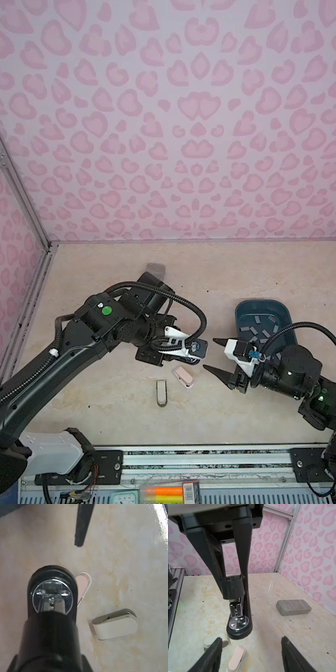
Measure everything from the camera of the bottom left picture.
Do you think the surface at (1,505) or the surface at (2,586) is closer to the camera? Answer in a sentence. Looking at the surface at (1,505) and the surface at (2,586), the camera sits closer to the surface at (1,505).
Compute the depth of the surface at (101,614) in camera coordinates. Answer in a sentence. The surface at (101,614) is at a depth of 317 mm.
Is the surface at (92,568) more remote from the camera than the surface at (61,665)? yes
